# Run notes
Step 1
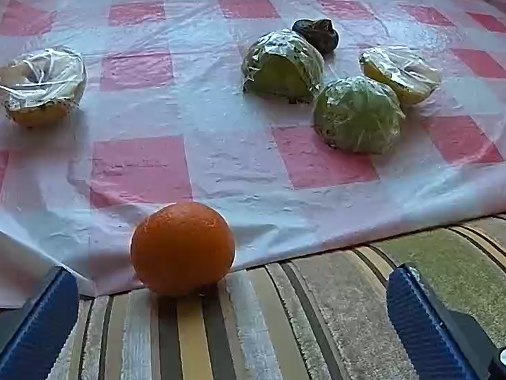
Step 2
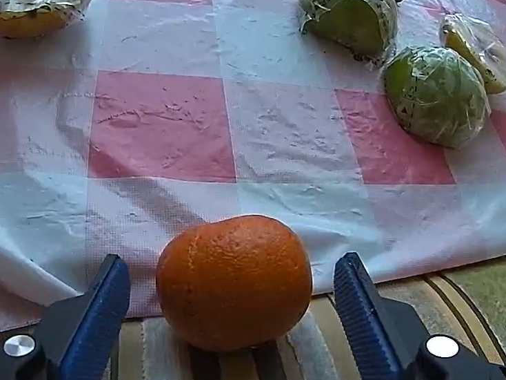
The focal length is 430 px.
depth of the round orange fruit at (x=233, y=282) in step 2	10.3 cm
